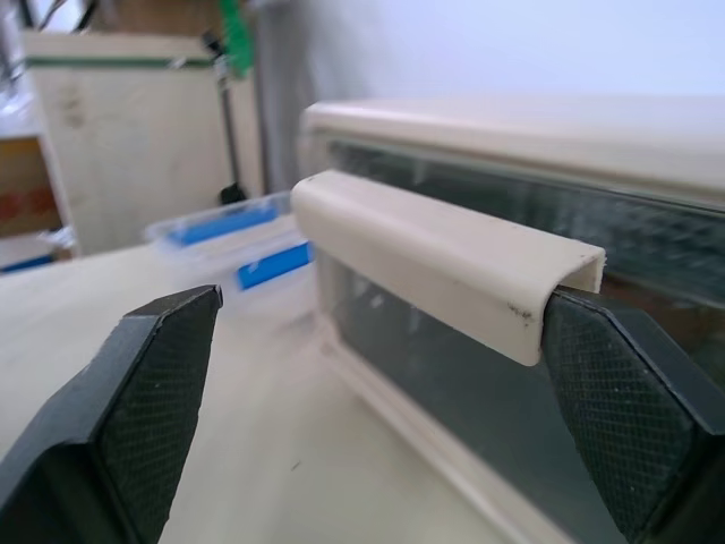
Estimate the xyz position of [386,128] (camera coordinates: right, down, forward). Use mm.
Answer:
(13, -64, 201)

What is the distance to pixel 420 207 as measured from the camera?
0.143m

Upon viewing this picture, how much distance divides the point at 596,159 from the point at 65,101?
37.85 inches

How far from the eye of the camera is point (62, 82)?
0.811m

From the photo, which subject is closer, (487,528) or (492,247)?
(492,247)

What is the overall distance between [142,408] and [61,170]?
0.949 metres

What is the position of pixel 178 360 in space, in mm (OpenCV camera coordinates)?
(-31, 15, 77)

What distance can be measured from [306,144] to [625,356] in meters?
0.224

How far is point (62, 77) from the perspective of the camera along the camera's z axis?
31.90 inches

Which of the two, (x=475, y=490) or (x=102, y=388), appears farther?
(x=475, y=490)

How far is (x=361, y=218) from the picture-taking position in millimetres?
149

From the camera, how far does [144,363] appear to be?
6.7 centimetres

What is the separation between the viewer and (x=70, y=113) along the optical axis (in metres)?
0.822

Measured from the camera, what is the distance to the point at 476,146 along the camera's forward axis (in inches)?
6.49

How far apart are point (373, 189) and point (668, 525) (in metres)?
0.129

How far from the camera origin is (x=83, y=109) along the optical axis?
827 millimetres

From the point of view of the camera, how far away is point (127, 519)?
62 mm

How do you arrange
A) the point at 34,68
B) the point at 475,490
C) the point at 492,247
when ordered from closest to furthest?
the point at 492,247 → the point at 475,490 → the point at 34,68

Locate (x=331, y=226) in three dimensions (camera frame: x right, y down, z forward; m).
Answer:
(-0.010, -0.017, 0.167)

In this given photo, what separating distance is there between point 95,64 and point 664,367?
101.3 centimetres

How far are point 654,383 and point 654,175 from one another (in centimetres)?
7.5

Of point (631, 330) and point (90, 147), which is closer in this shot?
point (631, 330)

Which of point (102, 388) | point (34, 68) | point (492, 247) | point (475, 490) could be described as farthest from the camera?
point (34, 68)
